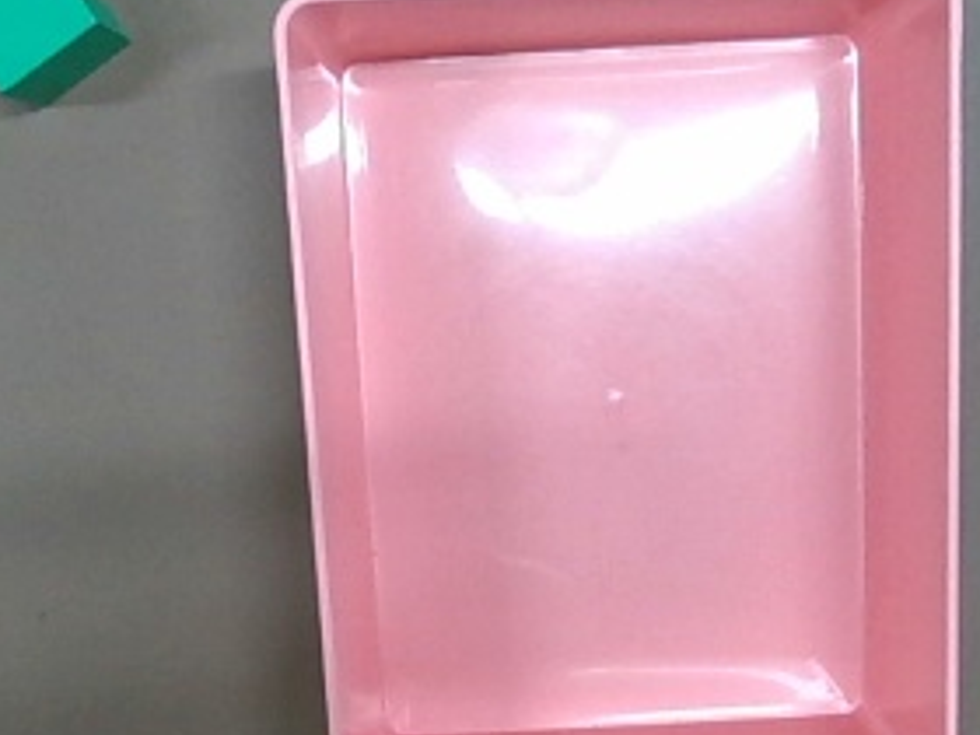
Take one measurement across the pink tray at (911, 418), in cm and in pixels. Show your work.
True span ≈ 24.6 cm
Edge pixels: (306, 424), (956, 388)
Span in the image = √((956 − 306)² + (424 − 388)²) = 651 px
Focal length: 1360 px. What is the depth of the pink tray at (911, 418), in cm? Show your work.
Depth = focal length × true span ÷ span in the image = 1360 × 24.6 ÷ 651 = 51.4 cm
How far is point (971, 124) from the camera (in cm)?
57.4
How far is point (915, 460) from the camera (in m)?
0.541
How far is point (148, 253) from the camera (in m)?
0.588
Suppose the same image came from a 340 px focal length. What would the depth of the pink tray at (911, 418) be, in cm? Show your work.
Depth = focal length × true span ÷ span in the image = 340 × 24.6 ÷ 651 = 12.8 cm
